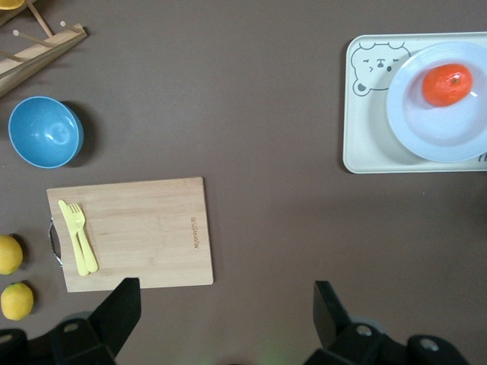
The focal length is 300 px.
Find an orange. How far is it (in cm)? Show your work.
Pixel: (447, 84)
Endpoints: (442, 66), (452, 103)
Apparent size = sqrt((452 - 442)**2 + (103 - 66)**2) = 38 px
True size ~ 7.1 cm
Distance = focal length * true size / apparent size = 300 * 7.1 / 38 = 56.1 cm
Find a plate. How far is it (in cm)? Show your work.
Pixel: (449, 133)
Endpoints: (436, 43), (436, 161)
Apparent size = 161 - 43 = 118 px
True size ~ 22.7 cm
Distance = focal length * true size / apparent size = 300 * 22.7 / 118 = 57.7 cm
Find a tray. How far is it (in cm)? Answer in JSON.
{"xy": [373, 150], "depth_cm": 59.8}
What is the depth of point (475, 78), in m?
0.57
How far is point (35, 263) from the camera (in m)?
0.65
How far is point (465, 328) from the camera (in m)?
0.67
